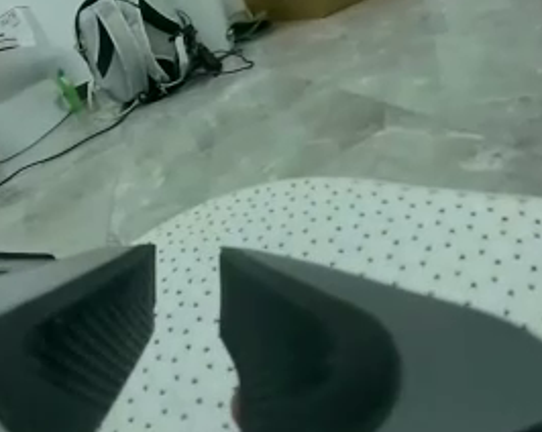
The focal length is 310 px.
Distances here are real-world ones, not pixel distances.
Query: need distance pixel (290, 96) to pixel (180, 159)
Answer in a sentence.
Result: From pixel (290, 96) to pixel (180, 159) it is 9 inches.
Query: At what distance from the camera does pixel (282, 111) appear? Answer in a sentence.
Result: The camera sees pixel (282, 111) at a depth of 19 inches.
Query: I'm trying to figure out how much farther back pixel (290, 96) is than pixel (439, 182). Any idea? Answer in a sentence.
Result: Depth-wise, pixel (290, 96) exceeds pixel (439, 182) by 10 inches.
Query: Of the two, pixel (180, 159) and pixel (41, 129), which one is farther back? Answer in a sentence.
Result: From the camera's viewpoint, the farther of pixel (180, 159) and pixel (41, 129) is pixel (41, 129).
